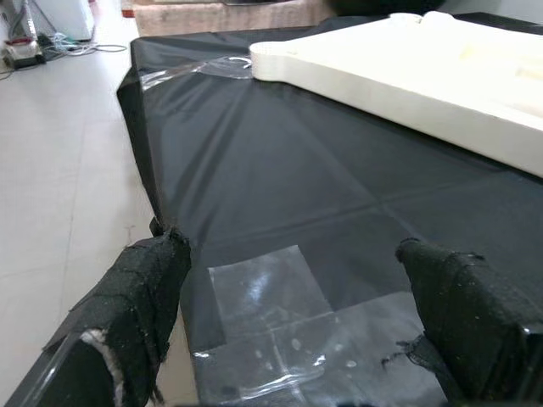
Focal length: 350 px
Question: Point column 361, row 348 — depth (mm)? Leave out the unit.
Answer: 148

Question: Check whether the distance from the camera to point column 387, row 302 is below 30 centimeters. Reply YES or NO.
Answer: YES

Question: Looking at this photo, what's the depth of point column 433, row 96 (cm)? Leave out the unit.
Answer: 28.6

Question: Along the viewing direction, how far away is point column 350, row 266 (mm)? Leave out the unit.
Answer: 186

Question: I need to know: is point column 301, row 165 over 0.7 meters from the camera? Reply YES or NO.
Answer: NO

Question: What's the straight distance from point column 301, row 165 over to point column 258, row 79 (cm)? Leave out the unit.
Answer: 18.8

